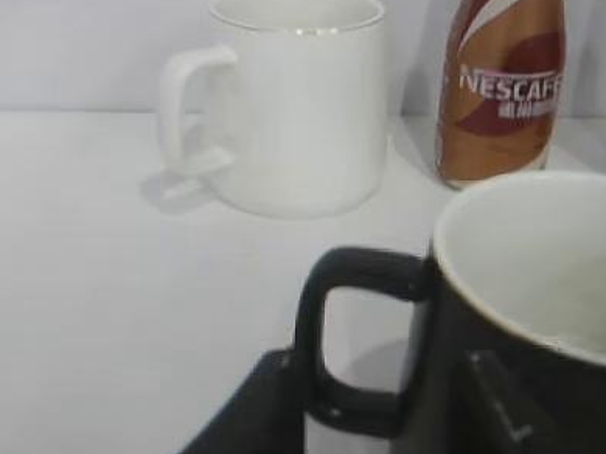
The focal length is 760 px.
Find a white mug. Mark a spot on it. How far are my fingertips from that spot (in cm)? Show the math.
Where the fingertips would meet: at (376, 425), depth: about 12.0 cm
White mug: at (288, 100), depth: about 32.7 cm
Forward = object depth - fingertip depth = 32.7 - 12.0 = 20.7 cm
Right of the fingertips: about -3.3 cm
Down from the fingertips: about -7.8 cm
Distance = sqrt(forward^2 + right^2 + down^2) = sqrt(20.7^2 + (-3.3)^2 + (-7.8)^2) = 22.4 cm
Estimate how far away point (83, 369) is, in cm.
25.5
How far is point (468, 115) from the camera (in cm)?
36.2
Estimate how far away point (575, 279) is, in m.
0.219
